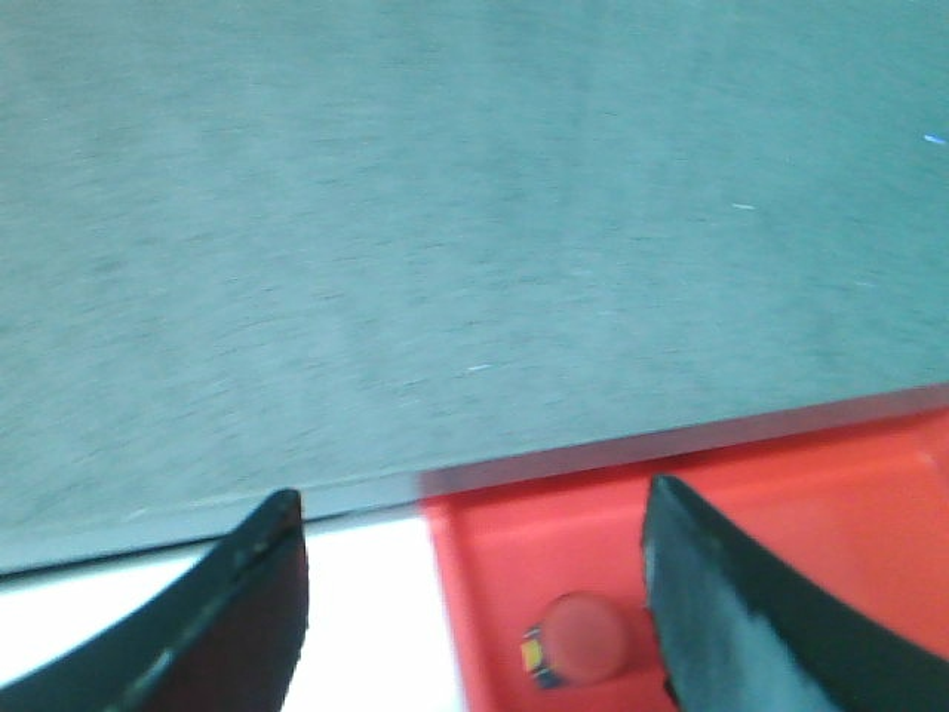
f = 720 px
jaw tip to the red tray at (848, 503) distance (cm) = 38
